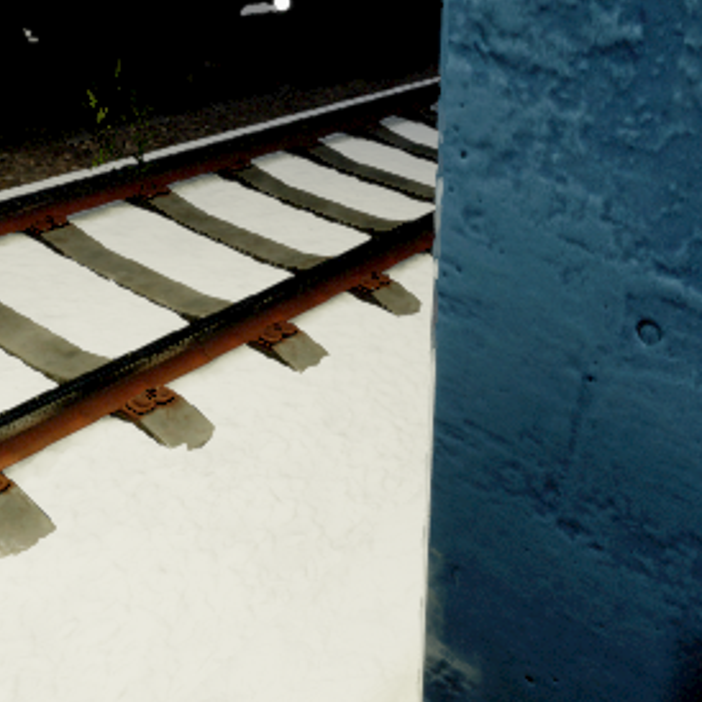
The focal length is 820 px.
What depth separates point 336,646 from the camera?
316 centimetres

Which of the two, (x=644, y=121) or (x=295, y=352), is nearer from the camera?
(x=644, y=121)

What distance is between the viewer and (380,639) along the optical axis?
3171mm

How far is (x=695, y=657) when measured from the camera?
4.71 feet

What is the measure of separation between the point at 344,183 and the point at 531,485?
541 centimetres

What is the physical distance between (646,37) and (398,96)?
23.7ft

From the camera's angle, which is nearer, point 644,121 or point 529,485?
point 644,121

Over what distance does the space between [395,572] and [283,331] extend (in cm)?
157

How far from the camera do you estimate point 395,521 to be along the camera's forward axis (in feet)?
12.0

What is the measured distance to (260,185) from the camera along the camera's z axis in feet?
21.3

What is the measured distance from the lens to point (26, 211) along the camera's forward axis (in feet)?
18.9

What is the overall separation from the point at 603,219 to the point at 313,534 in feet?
8.60

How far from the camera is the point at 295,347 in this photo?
4.50m

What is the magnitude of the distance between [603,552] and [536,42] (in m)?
0.91

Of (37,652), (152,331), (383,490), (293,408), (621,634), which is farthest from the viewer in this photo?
(152,331)

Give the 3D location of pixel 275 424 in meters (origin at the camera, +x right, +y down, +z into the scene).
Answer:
(-0.32, 0.33, 4.06)

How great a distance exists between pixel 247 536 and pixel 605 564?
7.44 feet

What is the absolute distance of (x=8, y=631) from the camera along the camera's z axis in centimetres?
320

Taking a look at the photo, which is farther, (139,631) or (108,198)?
(108,198)

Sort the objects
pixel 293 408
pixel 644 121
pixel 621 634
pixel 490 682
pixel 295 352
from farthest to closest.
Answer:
1. pixel 295 352
2. pixel 293 408
3. pixel 490 682
4. pixel 621 634
5. pixel 644 121

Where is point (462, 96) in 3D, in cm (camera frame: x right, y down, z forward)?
(18, -41, 127)

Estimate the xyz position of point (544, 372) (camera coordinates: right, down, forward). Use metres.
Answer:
(0.34, 0.04, 1.40)

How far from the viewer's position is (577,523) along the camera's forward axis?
150 centimetres
